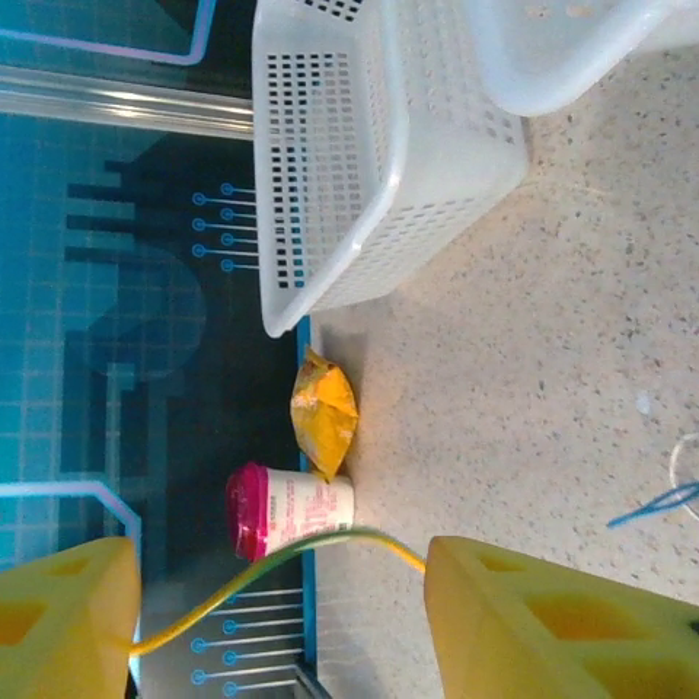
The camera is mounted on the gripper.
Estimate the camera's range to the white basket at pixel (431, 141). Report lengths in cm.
I'd estimate 26.9 centimeters.

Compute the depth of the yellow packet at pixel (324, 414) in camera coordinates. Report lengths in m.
Looks like 0.541 meters.

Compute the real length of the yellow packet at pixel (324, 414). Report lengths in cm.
9.8 centimeters.

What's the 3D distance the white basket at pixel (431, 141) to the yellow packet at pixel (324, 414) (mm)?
They're about 315 millimeters apart.

